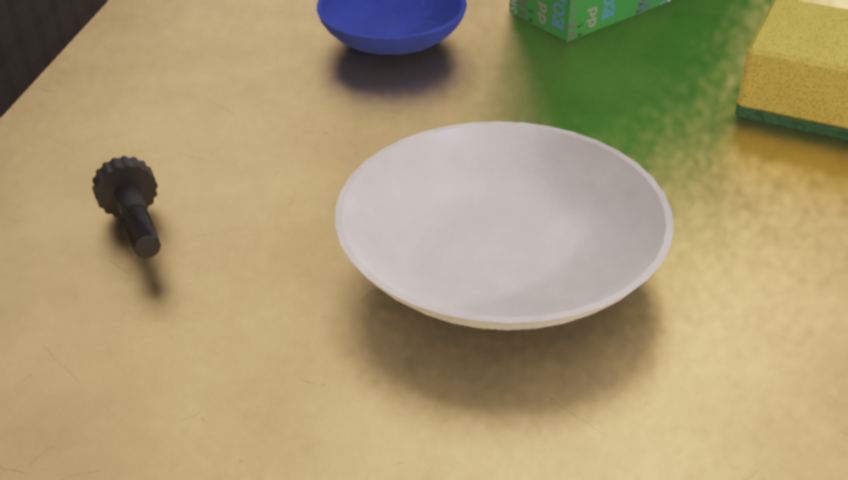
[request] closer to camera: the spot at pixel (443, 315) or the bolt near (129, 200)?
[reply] the spot at pixel (443, 315)
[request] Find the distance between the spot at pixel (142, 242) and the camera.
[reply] 17.2in
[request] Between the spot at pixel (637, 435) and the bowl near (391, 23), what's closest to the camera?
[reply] the spot at pixel (637, 435)
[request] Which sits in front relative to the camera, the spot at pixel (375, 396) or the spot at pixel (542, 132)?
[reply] the spot at pixel (375, 396)
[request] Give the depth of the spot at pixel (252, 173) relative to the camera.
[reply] 20.1in
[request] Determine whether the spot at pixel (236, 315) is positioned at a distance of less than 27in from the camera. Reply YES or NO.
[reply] YES
